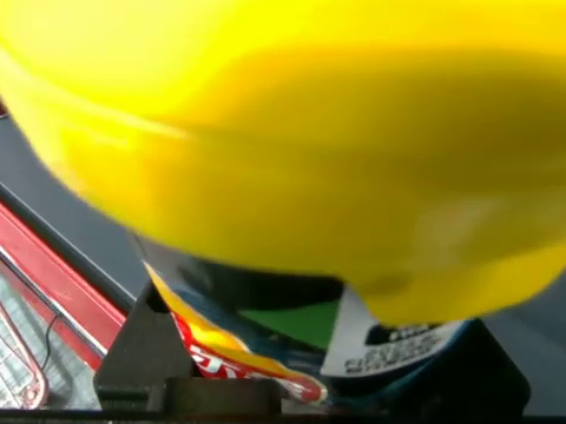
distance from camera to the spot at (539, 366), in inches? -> Close to 8.9 in.
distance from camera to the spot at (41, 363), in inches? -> Close to 40.7 in.
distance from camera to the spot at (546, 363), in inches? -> Close to 8.9 in.
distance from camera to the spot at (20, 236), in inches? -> Close to 10.3 in.
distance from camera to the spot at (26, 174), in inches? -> Close to 11.2 in.
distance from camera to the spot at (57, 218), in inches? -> Close to 10.3 in.
